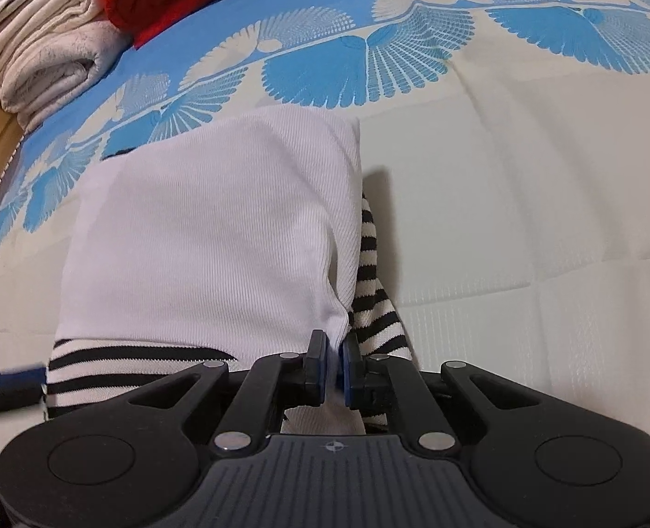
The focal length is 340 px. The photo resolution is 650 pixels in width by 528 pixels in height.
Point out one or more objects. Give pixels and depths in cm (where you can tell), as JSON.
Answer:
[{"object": "bed sheet", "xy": [546, 190], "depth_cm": 19.6}, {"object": "rolled whitish towel", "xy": [42, 59]}, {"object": "striped sleeve", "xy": [376, 291]}]

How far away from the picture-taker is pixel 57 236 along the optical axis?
405 millimetres

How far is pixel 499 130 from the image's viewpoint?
22.6 cm

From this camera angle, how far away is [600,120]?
0.649 ft

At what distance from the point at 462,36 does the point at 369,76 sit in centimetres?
11.6

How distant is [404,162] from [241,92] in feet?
0.800

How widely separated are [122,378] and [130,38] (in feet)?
3.254

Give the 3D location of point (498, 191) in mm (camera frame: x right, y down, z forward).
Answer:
(116, -49, 208)

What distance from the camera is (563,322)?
16.2 centimetres

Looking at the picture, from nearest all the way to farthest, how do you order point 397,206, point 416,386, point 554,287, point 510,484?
1. point 510,484
2. point 416,386
3. point 554,287
4. point 397,206

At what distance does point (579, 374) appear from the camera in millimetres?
148

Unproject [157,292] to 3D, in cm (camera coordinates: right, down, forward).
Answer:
(-7.8, 1.3, 14.7)

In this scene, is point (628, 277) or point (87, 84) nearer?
point (628, 277)

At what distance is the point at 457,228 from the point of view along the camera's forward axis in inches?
8.22

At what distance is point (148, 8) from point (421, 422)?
95.8cm

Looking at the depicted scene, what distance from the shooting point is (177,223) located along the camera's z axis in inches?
6.06

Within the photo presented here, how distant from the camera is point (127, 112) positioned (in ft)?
1.576

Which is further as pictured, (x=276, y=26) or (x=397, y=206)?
(x=276, y=26)
